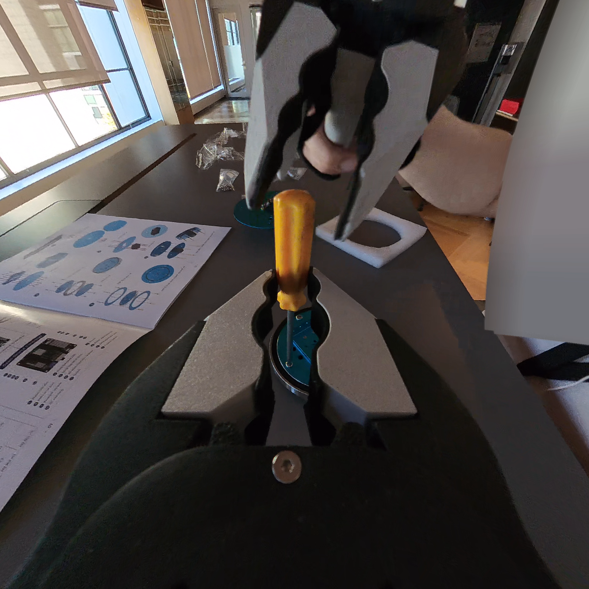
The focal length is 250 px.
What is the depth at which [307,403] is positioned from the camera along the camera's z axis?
0.652 ft

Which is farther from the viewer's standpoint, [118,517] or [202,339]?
[202,339]

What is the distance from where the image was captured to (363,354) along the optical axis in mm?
80

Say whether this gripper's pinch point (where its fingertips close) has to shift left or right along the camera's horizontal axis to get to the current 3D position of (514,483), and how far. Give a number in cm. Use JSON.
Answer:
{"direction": "right", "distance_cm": 14.4}

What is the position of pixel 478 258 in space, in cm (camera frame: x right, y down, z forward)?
(162.9, -32.0, 219.2)

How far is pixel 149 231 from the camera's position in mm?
405

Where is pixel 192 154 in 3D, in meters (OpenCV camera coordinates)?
(-0.288, -0.397, 0.700)

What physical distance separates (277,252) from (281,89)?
0.218 ft

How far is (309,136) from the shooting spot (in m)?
0.152

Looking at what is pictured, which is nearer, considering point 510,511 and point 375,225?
point 510,511

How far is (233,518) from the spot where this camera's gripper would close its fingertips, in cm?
12.2

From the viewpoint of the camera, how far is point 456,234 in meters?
2.480

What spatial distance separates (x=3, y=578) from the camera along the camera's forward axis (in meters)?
0.138

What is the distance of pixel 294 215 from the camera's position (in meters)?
0.103

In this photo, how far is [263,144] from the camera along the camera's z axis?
9.5 centimetres

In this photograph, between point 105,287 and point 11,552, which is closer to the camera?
point 11,552

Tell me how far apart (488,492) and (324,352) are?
48 mm

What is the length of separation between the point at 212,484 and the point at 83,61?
6.069 m

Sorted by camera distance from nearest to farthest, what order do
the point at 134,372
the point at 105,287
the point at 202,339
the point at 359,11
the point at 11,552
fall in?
the point at 202,339 < the point at 359,11 < the point at 11,552 < the point at 134,372 < the point at 105,287

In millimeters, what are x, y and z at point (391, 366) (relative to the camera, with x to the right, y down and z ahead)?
(30, 22, 76)

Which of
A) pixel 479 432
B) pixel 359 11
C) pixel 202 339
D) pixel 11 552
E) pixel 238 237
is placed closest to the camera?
pixel 479 432

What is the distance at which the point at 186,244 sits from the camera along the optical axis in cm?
37.4

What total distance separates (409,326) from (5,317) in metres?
0.426

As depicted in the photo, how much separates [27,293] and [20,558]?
27.8 cm

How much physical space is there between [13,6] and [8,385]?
209.65 inches

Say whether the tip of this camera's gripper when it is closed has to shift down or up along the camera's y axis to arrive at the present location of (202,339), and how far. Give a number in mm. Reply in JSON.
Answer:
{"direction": "down", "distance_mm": 30}

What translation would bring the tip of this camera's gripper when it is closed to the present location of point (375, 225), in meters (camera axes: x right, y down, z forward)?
(0.131, -0.096, 0.243)
